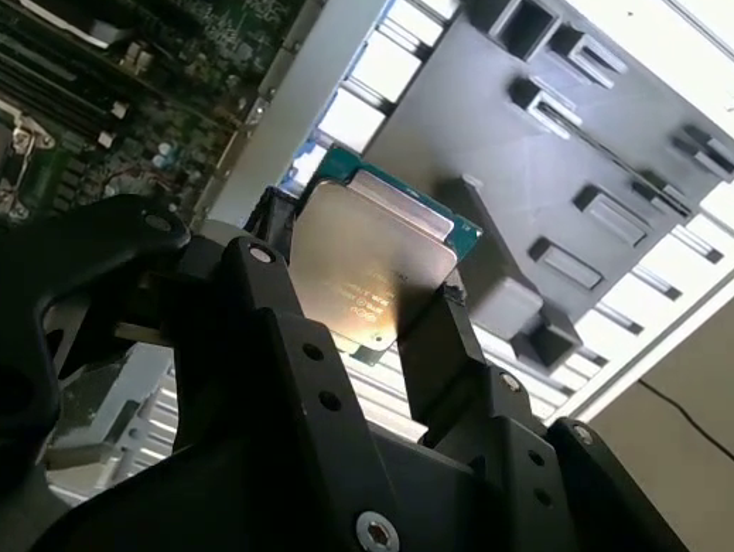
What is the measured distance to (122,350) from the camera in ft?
0.316

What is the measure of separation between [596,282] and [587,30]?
0.178 metres

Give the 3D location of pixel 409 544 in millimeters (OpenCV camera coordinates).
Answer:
(5, 30, 63)

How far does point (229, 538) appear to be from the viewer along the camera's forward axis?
0.206 feet

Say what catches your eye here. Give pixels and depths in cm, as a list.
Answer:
- cpu (371, 271): 14.3 cm

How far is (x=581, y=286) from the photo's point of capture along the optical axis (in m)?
0.424

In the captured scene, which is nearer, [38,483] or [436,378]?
[38,483]

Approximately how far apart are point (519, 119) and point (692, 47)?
0.113m

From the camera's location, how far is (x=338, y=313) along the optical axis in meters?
0.149

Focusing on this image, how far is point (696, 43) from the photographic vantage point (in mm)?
357

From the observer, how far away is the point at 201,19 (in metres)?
0.309

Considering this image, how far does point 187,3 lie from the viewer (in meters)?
0.304

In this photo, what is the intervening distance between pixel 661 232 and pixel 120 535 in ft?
1.413

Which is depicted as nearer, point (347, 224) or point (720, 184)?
point (347, 224)

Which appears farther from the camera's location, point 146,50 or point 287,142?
point 146,50

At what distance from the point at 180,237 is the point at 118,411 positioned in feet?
0.680

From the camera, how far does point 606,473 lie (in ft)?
0.339

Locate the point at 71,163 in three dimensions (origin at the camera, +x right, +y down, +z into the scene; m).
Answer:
(-0.184, -0.070, 0.339)
